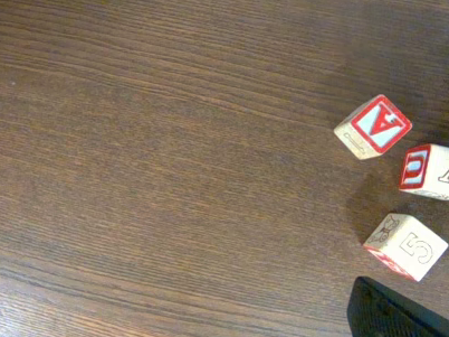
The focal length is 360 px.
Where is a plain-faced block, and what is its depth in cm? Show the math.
Pixel: (439, 169)
Edge pixels: (434, 197), (445, 146)
Apparent span = sqrt((445 - 434)**2 + (197 - 146)**2) = 52 px
Real span ~ 3.3 cm
Depth = focal length * real span / apparent span = 360 * 3.3 / 52 = 22.8 cm
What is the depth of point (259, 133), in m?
0.27
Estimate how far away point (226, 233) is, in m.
0.27
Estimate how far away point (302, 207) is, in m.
0.27
